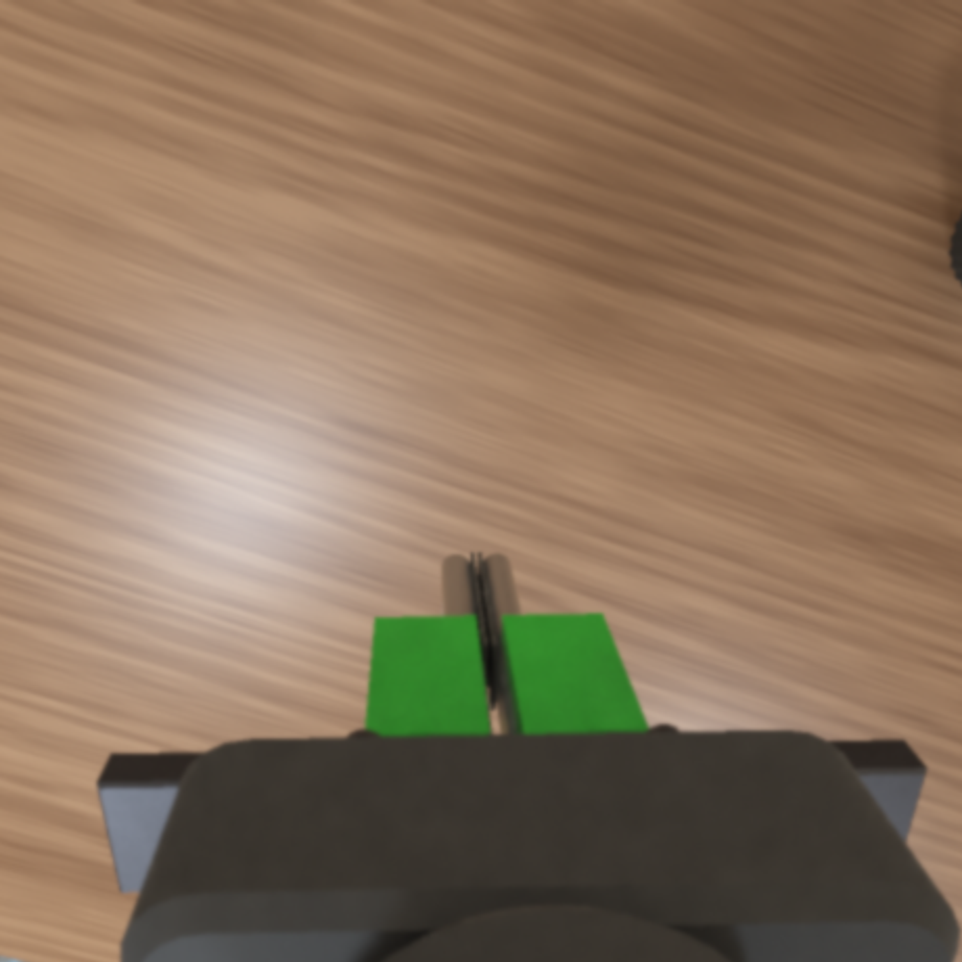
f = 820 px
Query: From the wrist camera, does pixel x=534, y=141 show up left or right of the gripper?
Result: right
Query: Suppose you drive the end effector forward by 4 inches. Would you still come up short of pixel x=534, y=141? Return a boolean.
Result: false
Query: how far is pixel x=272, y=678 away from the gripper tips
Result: 4.7 inches
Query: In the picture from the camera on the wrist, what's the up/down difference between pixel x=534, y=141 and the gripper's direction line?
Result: up by 3.0 inches
